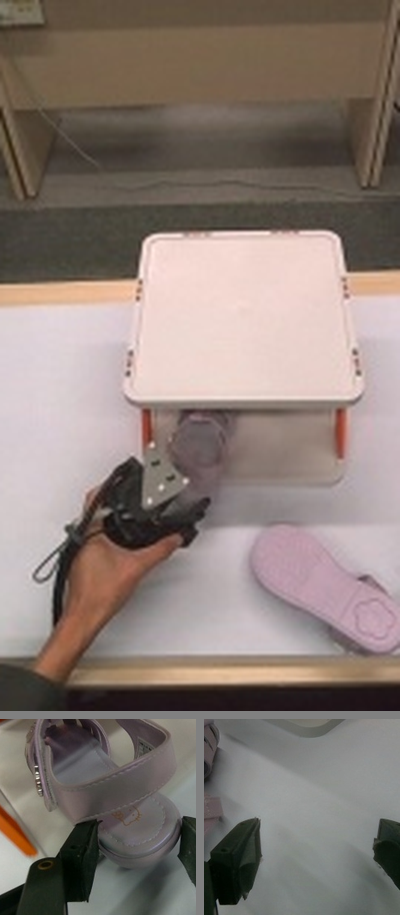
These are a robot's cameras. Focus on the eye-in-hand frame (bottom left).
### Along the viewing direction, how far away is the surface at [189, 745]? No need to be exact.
6in

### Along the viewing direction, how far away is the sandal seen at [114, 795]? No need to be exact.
3in

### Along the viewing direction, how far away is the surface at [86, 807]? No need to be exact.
3in

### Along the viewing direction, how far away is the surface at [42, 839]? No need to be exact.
6in

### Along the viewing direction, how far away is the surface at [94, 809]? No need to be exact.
3in

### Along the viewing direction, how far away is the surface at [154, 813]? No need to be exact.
4in

